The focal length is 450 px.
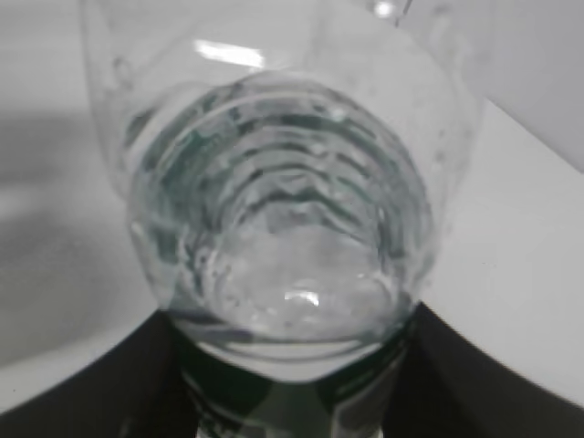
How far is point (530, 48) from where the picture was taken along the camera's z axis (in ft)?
1.352

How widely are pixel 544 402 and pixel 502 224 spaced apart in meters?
0.273

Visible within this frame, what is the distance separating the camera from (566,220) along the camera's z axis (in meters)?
0.336

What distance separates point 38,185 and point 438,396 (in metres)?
0.229

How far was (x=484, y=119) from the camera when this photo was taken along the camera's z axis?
424 millimetres

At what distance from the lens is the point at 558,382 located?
0.229 m

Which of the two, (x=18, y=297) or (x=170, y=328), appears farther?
(x=18, y=297)

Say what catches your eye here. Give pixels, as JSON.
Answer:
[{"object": "Yibao mineral water", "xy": [284, 210]}]

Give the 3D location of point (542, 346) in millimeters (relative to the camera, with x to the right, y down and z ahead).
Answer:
(134, 78, 243)

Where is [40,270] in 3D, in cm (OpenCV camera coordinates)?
(-11.1, 3.0, 19.8)

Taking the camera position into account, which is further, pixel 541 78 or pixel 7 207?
pixel 541 78

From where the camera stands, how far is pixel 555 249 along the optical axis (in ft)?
1.008

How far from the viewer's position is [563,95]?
0.397 meters

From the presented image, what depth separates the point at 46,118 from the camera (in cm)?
27.0

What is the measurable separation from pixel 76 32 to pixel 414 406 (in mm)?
369

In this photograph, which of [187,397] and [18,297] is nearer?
[187,397]

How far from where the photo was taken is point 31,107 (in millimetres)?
273
